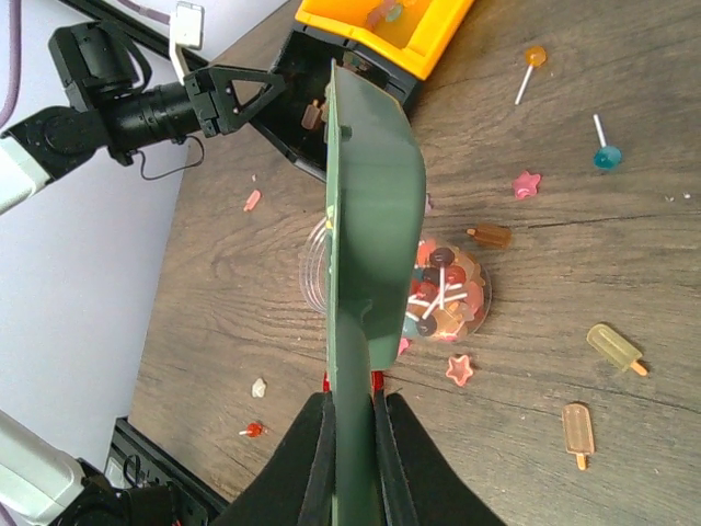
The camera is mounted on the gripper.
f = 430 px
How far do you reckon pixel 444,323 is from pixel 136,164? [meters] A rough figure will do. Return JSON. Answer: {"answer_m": 0.76}
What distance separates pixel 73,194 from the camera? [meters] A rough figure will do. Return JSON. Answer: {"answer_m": 0.75}
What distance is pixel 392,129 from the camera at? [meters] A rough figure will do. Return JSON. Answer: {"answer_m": 0.12}
